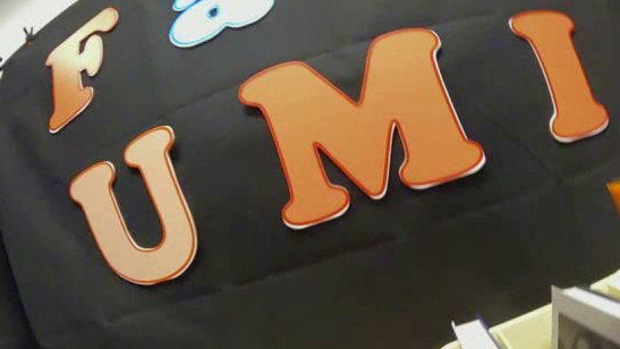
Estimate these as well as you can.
Q1. Tell me the distance from the viewpoint to the surface at (263, 62). Tell me briefly.
A1. 651 millimeters from the camera.

Q2. The surface at (169, 18) and the surface at (591, 162): which one is nearer to the camera? Tell me briefly.
A2. Should be the surface at (591, 162).

Q3. I'd like the distance from the camera to the surface at (404, 278). Tell me briefly.
A3. Maybe 629 millimeters.

Q4. distance camera the surface at (477, 35)
Tell me briefly.
A4. 609 millimeters.

